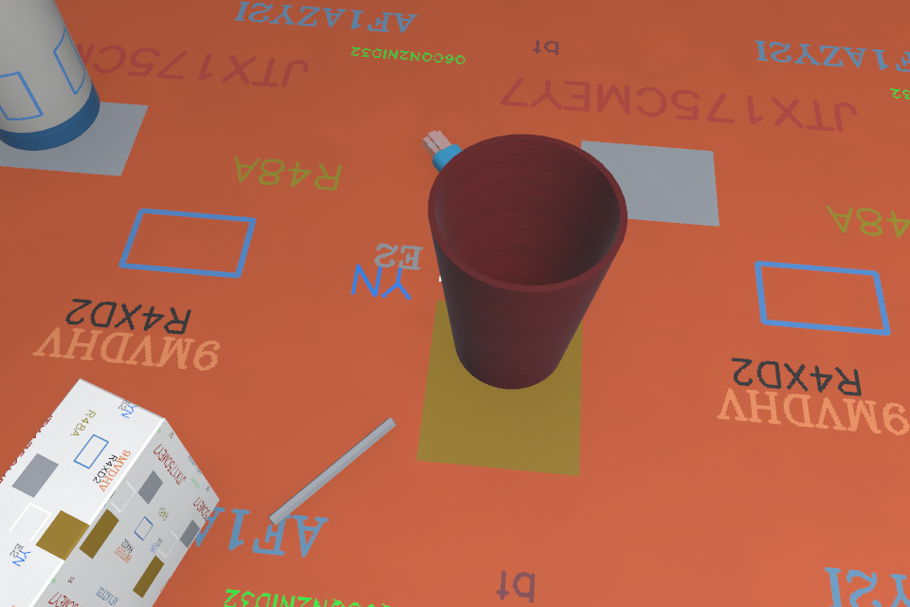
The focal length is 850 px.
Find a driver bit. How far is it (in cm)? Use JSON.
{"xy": [331, 471], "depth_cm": 38.7}
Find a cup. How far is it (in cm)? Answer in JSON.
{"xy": [522, 239], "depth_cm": 40.7}
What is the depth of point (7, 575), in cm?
27.8
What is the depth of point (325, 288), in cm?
44.5
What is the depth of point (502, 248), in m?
0.412
